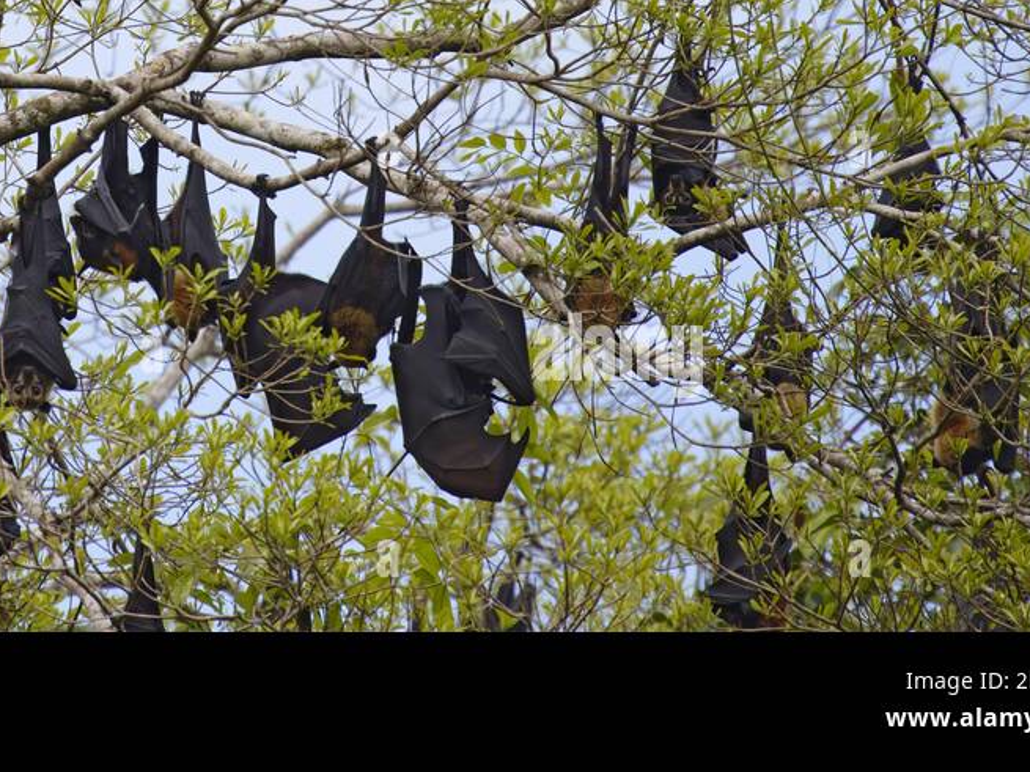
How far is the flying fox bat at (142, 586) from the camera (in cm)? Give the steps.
Endpoints: (141, 540), (140, 632)
Actual size: about 25.5 cm
Apparent size = sqrt((141 - 140)^2 + (632 - 540)^2) = 92 px
Focal length: about 4040 px
Distance from the camera = focal length * actual size / apparent size = 4040 * 25.5 / 92 = 1119.8 cm
